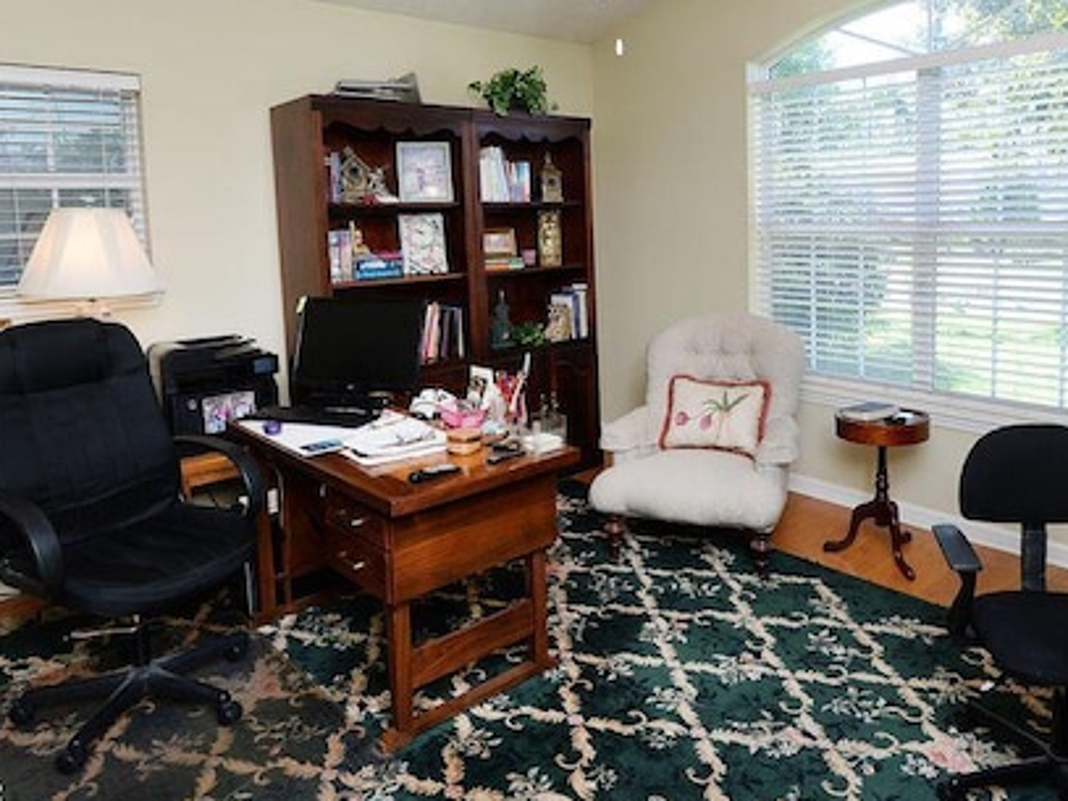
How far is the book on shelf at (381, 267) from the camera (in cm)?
376.9
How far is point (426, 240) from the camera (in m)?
3.98
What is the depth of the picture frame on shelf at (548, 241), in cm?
460.2
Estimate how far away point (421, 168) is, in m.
3.92
